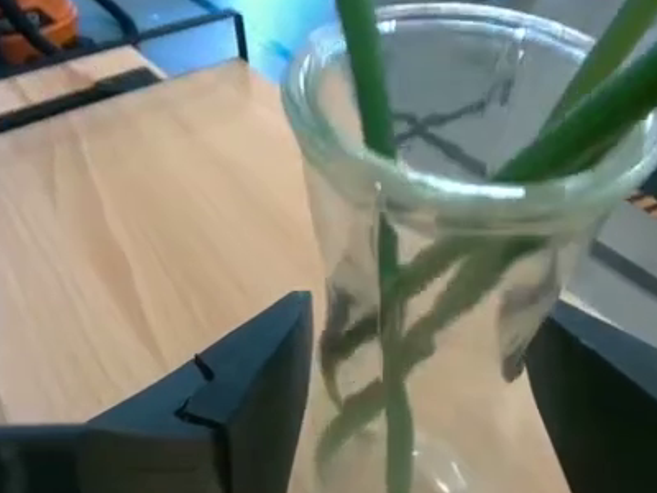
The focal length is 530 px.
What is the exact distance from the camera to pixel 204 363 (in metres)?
0.08

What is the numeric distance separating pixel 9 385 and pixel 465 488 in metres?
0.16

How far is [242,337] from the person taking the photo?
0.09 m

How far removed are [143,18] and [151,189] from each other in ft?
9.22

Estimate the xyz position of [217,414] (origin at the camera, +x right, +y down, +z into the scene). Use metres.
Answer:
(-0.012, 0.019, 0.063)

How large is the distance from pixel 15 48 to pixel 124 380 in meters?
2.31

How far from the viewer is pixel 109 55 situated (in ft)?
2.19

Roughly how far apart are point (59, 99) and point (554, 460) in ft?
1.93

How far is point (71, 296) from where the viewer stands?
0.742 feet

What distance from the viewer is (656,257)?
150.6 centimetres

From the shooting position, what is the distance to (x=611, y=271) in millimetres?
1488

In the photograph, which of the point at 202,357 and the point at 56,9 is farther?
the point at 56,9

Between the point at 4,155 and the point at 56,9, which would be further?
the point at 56,9

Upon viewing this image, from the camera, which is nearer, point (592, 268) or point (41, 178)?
point (41, 178)

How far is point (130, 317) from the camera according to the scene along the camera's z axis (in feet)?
0.71

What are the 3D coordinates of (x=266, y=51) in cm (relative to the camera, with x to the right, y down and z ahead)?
(-27.9, -89.9, 247.2)

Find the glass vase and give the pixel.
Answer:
(472, 267)

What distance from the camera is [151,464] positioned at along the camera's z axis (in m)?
0.05
